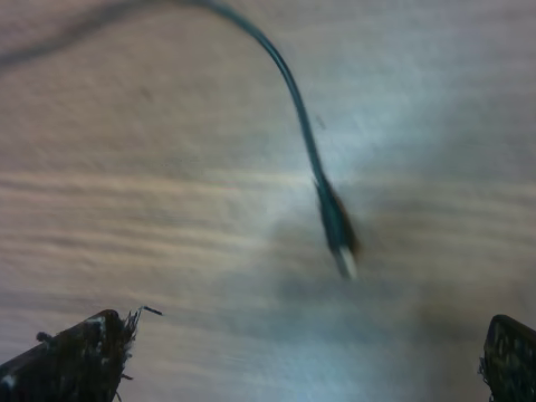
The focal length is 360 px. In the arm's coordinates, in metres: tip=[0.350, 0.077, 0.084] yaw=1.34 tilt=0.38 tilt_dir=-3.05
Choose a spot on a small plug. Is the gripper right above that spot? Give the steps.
Small plug: pixel (335, 222)
Going straight down, the gripper lands at: (335, 254)
Gap right in the image ≈ -0.001 m
Gap up in the image ≈ 0.016 m
Image right, in the arm's axes = (cos(yaw), sin(yaw)) = (cos(1.34), sin(1.34)) = (0.229, 0.973)
Image up, in the arm's axes = (-sin(yaw), cos(yaw)) = (-0.973, 0.229)
Move = gap right * image right + gap up * image up = -0.001 * (0.229, 0.973) + 0.016 * (-0.973, 0.229) = (-0.016, 0.003) m
New position = tip + move = (0.350, 0.077) + (-0.016, 0.003) = (0.334, 0.080) m
Length of the move = sqrt((-0.016)^2 + 0.003^2) = 0.016 m
Lined up (within 0.02 m)? 0.016 < 0.02, so yes
